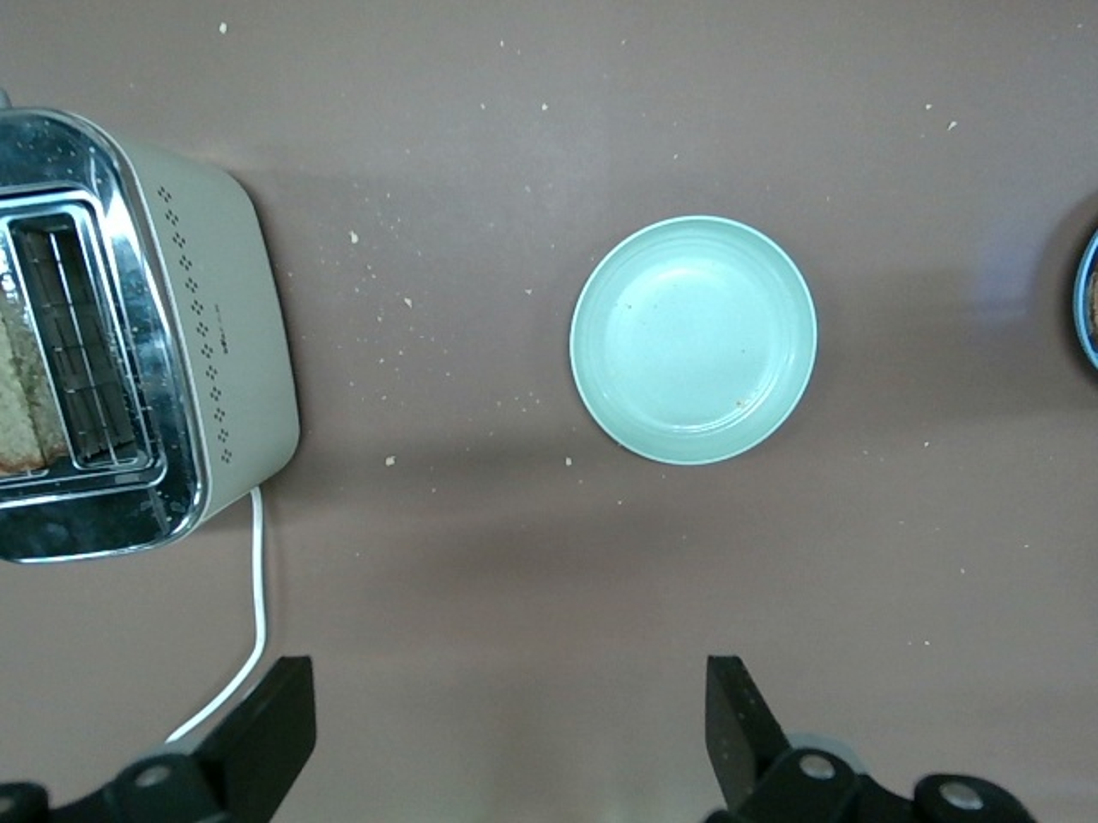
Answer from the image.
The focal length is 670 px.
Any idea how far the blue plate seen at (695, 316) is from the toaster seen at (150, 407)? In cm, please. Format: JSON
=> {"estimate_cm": 38.9}
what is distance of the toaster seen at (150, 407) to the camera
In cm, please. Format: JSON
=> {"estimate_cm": 36.8}
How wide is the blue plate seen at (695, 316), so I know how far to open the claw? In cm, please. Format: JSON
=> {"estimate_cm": 19.8}
